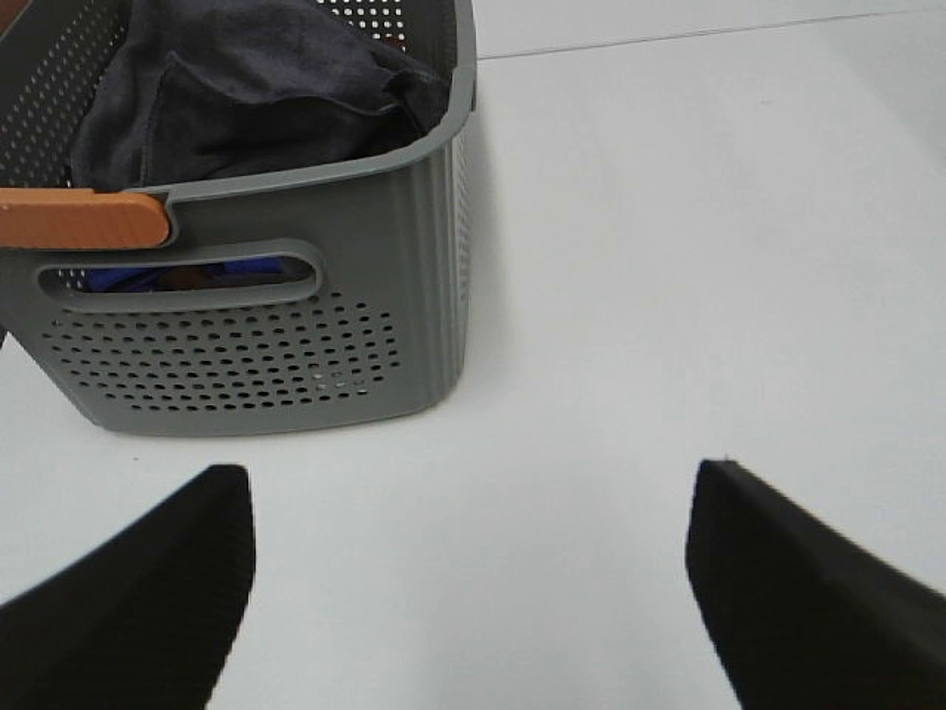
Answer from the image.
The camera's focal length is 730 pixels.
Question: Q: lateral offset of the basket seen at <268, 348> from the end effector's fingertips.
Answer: 9.6 cm left

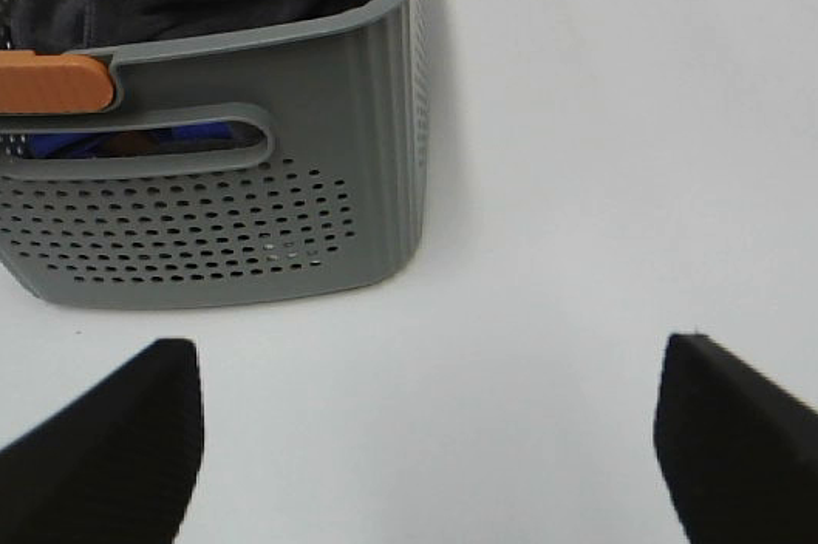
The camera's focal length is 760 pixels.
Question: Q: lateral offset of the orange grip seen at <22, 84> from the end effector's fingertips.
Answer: 14.4 cm left

